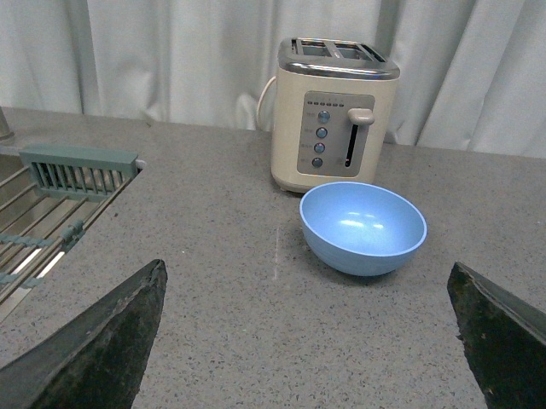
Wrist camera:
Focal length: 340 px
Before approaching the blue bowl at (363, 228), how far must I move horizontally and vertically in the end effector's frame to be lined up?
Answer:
To center the blue bowl at (363, 228) on the tool axis, the gripper moves 10.3 cm right and 16.5 cm down.
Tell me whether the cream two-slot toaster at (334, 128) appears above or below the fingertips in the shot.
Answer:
The cream two-slot toaster at (334, 128) appears above the fingertips in the shot.
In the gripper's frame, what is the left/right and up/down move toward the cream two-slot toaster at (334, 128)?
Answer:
The sideways and vertical offset from the gripper's axis to the cream two-slot toaster at (334, 128) is 6.8 cm right and 5.7 cm down.
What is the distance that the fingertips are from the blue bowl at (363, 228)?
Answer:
The blue bowl at (363, 228) sits 33.7 cm from the gripper's fingertips.
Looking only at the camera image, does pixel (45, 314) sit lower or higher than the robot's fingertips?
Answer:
Pixel (45, 314) is lower in the camera image.
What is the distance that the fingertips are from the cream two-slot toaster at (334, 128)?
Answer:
The cream two-slot toaster at (334, 128) sits 35.0 cm from the gripper's fingertips.
